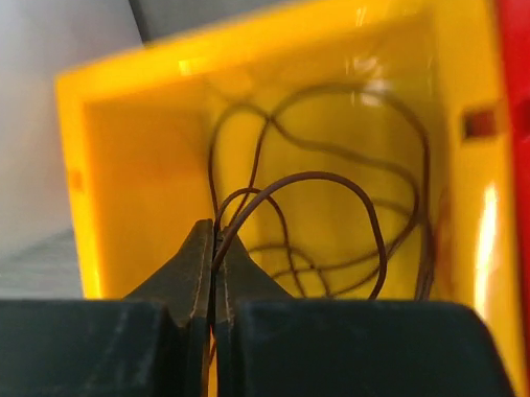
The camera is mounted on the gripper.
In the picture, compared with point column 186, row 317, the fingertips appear higher.
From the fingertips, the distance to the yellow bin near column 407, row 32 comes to 0.090 meters.
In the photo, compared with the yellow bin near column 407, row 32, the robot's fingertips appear lower.
